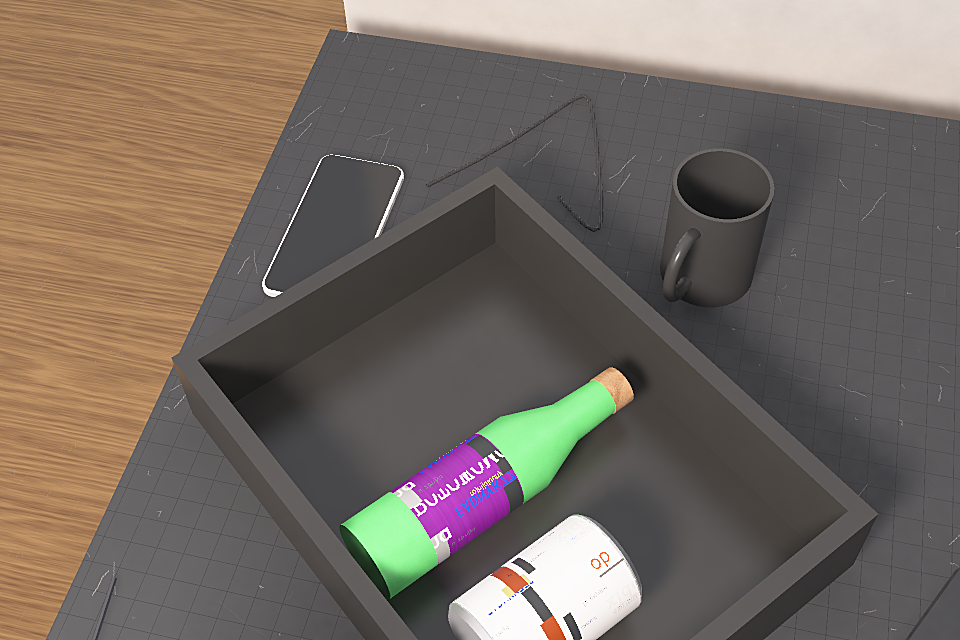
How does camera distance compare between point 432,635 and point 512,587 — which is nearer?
point 512,587

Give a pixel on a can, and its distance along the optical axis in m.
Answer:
(553, 589), 0.788 m

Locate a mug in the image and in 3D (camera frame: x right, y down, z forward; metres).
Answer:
(711,241), at (0.175, -0.059, 0.949)

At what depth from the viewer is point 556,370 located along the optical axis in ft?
3.201

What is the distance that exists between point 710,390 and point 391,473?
0.788 feet

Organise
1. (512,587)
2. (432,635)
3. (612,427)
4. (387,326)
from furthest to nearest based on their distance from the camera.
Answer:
(387,326)
(612,427)
(432,635)
(512,587)

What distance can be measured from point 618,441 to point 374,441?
18.3 centimetres

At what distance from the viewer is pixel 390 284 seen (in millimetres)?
995

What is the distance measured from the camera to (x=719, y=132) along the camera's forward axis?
3.710 ft

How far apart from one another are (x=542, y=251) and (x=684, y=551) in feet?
0.854

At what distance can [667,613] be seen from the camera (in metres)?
0.854

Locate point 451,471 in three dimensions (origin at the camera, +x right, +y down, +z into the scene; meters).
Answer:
(-0.019, 0.104, 0.856)

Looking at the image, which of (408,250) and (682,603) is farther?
(408,250)

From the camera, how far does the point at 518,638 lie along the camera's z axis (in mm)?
773

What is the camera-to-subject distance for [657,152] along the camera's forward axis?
1117mm

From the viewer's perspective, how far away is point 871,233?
1.056 m

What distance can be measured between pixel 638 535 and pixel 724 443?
0.093 m

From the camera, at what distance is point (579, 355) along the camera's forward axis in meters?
0.984

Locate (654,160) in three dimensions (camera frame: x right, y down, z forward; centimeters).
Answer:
(15.5, -14.2, 111.2)
